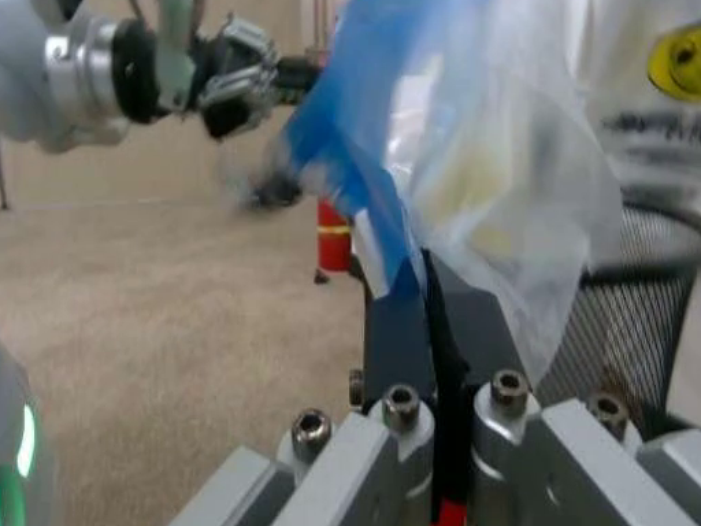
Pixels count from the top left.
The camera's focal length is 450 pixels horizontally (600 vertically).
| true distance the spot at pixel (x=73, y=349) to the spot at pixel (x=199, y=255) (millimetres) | 502 |
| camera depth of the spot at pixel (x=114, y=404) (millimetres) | 669 |
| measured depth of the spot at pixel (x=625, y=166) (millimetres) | 516 |
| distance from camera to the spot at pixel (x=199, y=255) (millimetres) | 1296 |
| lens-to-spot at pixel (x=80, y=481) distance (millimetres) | 532 |
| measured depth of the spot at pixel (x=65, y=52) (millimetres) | 384 |
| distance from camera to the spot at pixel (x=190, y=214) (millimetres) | 1748 |
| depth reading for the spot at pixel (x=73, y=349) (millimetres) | 817 |
